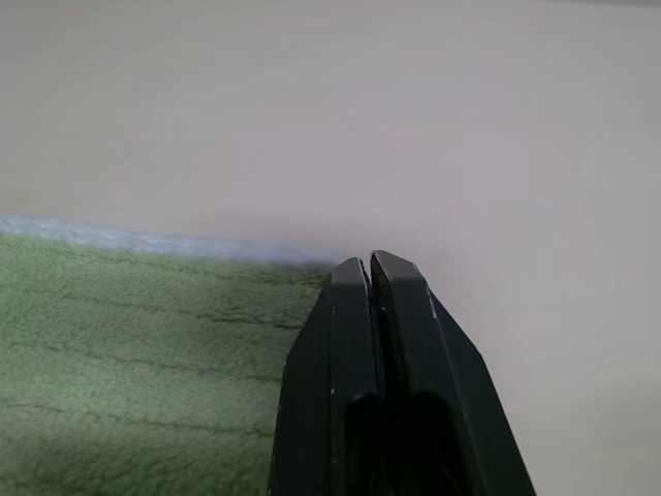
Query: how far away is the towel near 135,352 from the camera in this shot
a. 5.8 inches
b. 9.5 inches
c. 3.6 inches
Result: c
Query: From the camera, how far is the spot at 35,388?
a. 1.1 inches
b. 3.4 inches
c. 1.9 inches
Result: b
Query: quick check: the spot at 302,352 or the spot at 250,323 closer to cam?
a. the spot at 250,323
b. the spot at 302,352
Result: b
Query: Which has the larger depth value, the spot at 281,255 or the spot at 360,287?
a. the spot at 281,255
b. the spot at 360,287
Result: a
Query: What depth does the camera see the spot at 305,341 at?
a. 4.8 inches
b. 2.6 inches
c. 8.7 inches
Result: b
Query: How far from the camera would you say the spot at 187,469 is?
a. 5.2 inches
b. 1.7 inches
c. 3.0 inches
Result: c
